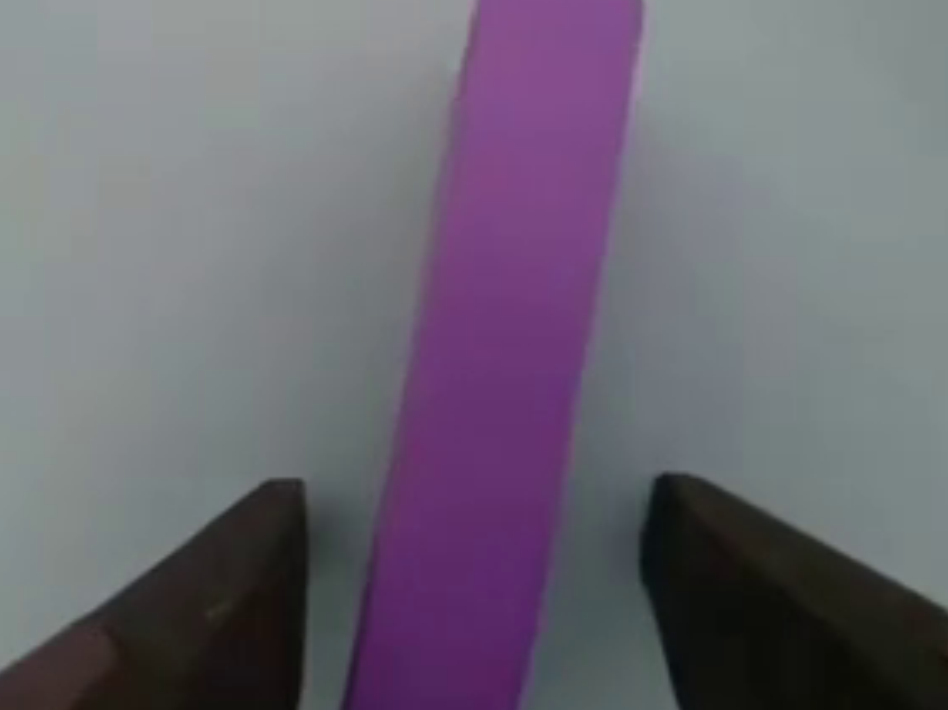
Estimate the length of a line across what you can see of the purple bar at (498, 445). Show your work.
True size ≈ 1.1 cm
Opposite edges: (399, 427), (571, 459)
Size in pixels = √((571 - 399)² + (459 - 427)²) = 175 px
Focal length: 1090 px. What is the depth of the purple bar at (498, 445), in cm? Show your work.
Distance = focal length · true size / size in pixels = 1090 · 1.1 / 175 = 6.9 cm
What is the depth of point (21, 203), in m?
0.102
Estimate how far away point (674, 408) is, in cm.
9.8
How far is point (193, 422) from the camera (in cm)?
10.1
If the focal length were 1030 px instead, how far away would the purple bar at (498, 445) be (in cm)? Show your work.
Distance = focal length · true size / size in pixels = 1030 · 1.1 / 175 = 6.5 cm
